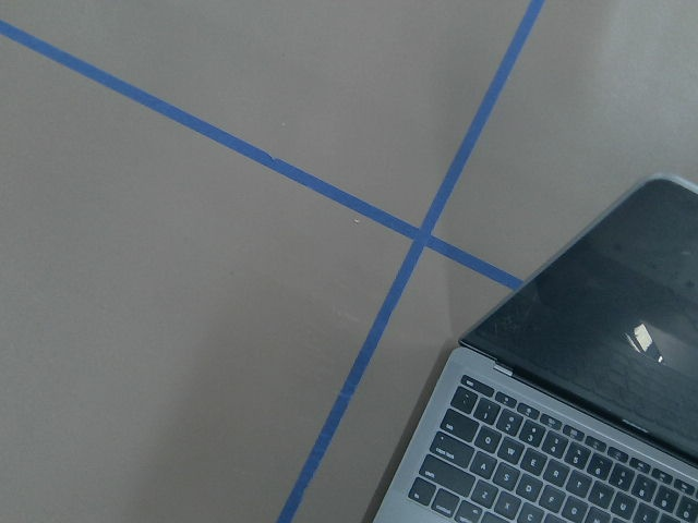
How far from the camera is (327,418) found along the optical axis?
388mm

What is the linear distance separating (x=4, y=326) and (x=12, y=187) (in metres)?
0.109

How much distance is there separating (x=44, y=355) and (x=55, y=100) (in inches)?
7.99

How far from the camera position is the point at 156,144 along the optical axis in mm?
404

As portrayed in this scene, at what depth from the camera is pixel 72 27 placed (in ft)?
1.347

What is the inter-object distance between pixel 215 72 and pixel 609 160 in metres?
0.326

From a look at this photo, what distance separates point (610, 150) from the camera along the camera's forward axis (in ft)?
1.342

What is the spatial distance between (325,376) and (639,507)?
0.255 meters

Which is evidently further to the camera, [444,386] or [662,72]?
[662,72]

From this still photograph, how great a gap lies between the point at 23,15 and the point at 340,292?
34.4cm

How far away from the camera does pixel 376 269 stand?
39.9 centimetres

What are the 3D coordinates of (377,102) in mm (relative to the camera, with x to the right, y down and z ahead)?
(23, -130, 410)

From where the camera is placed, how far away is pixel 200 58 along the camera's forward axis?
41.0 cm

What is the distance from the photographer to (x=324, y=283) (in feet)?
1.302

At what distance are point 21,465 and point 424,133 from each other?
0.405 m

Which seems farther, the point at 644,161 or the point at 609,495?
the point at 644,161

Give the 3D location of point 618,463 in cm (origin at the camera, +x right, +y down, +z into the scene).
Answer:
(20.4, 15.1, 38.0)

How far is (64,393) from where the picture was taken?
387mm

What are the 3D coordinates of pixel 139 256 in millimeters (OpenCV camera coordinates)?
(-164, -5, 396)

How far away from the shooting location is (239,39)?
412 mm

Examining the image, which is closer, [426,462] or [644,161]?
[426,462]
